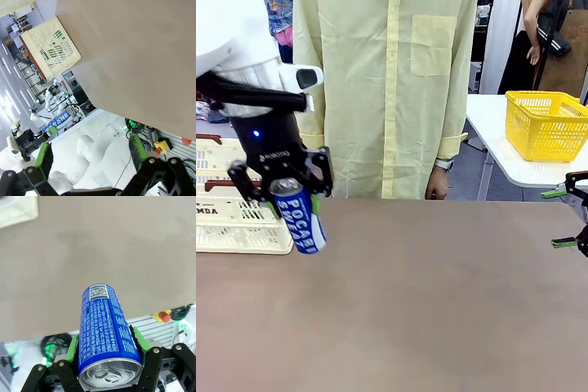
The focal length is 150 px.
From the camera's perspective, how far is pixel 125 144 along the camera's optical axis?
7.362 feet

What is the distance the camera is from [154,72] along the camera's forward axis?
0.327m

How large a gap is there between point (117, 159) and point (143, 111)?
198.2cm

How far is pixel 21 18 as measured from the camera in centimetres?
493.6

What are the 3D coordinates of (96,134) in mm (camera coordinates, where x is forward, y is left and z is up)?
(2028, 18, -515)

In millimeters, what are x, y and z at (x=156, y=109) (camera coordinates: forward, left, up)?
(406, -171, -33)

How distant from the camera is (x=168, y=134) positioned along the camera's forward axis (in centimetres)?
68.4

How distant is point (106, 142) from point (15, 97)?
610.8cm

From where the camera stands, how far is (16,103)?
5.718 metres

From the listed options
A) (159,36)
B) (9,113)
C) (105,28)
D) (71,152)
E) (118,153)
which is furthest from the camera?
(9,113)

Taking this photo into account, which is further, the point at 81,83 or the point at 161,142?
the point at 81,83

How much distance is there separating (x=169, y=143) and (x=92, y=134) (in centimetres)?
140.9

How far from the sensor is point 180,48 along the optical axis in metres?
0.223

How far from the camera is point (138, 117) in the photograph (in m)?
0.539

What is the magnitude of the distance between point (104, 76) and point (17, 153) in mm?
482

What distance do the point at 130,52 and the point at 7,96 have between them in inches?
231.89

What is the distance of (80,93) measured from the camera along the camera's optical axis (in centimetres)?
321.4

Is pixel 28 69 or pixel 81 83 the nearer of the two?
pixel 81 83

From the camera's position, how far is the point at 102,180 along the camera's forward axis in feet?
7.027

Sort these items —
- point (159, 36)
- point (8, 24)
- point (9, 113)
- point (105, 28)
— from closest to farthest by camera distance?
1. point (159, 36)
2. point (105, 28)
3. point (9, 113)
4. point (8, 24)

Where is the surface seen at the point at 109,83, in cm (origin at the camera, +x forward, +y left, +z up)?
(59.8, -4.8, 5.9)

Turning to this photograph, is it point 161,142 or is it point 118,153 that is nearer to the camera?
point 161,142

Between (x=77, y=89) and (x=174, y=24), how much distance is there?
125.25 inches
